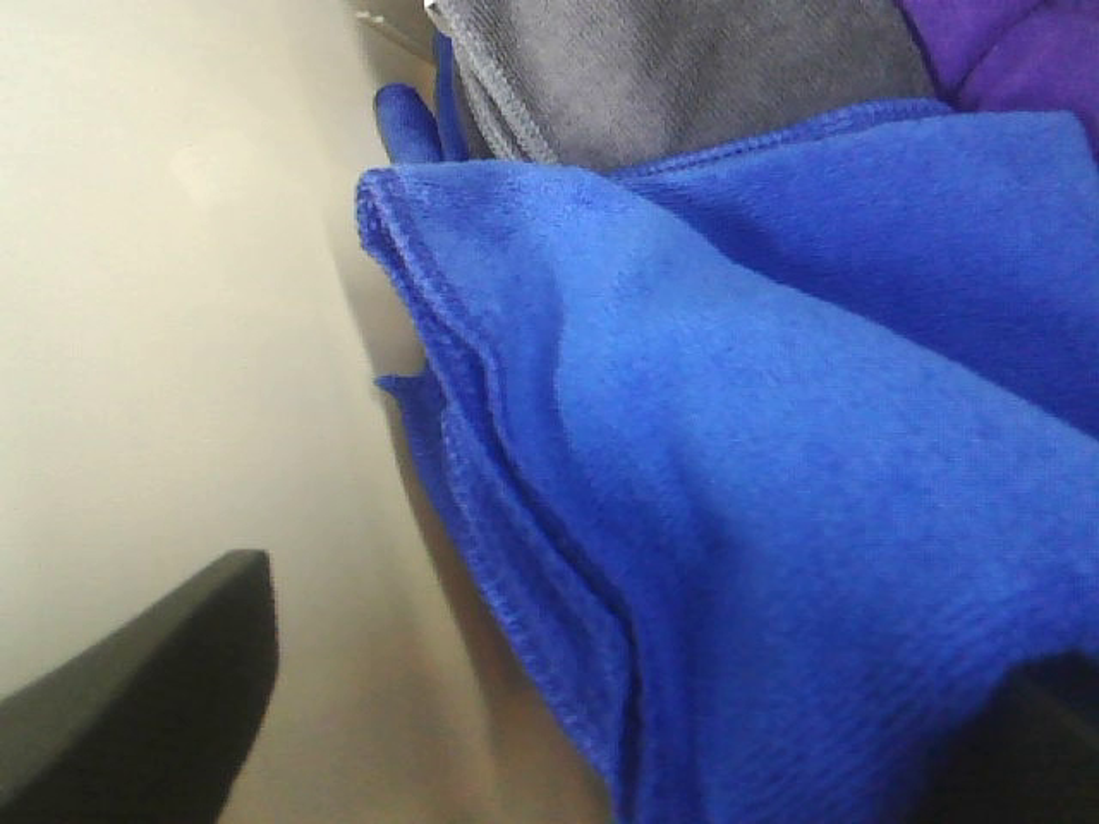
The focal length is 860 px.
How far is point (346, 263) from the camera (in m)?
0.205
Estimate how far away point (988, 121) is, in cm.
16.3
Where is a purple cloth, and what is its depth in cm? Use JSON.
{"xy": [1012, 43], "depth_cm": 17.6}
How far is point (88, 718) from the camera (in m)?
0.076
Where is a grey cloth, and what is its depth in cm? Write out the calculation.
Pixel: (689, 69)
Edges: (462, 84), (933, 84)
Apparent size = 933 - 462 = 471 px
True size: about 10.1 cm
Distance from the camera = focal length * true size / apparent size = 860 * 10.1 / 471 = 18.4 cm
